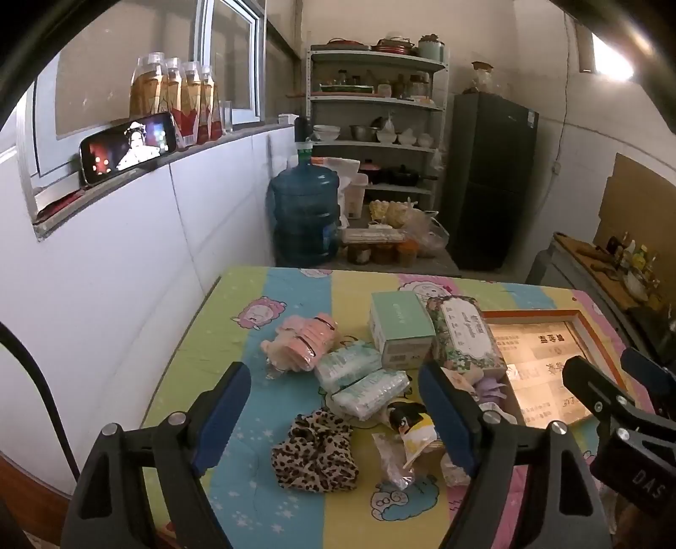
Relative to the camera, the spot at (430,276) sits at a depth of 0.509 metres.
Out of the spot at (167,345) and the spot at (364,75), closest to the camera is the spot at (167,345).
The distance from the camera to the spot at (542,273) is 1.151 metres.
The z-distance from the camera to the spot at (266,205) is 0.896 metres.
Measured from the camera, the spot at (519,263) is 1.878 metres away.
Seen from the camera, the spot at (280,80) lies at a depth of 1.503 metres.
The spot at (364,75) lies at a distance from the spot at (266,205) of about 1.612 metres.
